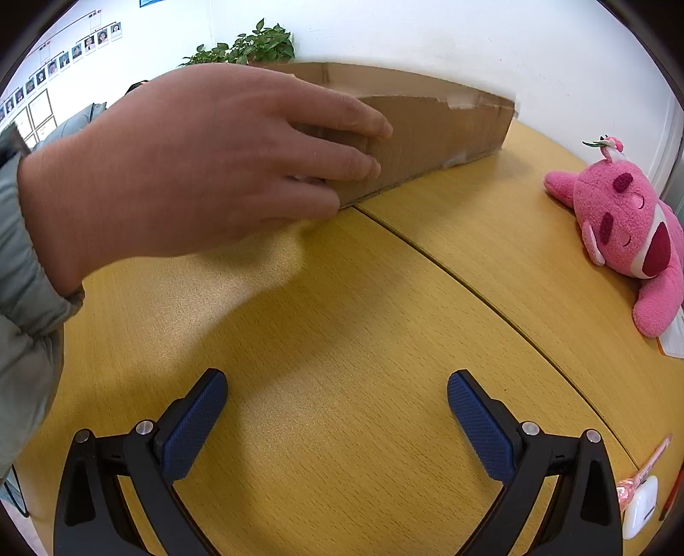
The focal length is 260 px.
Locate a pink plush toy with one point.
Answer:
(628, 231)

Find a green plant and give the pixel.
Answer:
(248, 46)

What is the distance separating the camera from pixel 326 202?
0.410ft

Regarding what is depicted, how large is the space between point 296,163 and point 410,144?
120 mm

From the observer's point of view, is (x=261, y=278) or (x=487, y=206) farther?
(x=487, y=206)

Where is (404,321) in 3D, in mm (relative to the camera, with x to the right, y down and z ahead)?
(34, 14, 136)

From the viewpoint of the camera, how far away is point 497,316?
0.136 m

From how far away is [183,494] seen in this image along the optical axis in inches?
3.09

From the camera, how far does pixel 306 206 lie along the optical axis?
11.8 cm

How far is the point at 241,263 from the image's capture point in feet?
0.524

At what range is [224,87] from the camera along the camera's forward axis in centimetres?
6.7

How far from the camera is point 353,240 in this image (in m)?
0.172

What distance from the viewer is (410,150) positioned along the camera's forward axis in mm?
182

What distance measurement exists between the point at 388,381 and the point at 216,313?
0.100 m

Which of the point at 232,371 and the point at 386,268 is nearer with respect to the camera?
the point at 232,371

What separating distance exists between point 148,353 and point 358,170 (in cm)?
15.7

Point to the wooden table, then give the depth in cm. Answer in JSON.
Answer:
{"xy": [342, 320], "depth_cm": 13.6}

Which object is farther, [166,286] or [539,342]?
[166,286]

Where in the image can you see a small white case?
(639, 507)

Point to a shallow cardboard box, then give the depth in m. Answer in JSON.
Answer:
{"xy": [436, 128], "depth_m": 0.180}

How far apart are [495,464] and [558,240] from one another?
0.230 metres

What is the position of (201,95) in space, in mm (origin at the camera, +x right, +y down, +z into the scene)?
(-50, -72, 64)
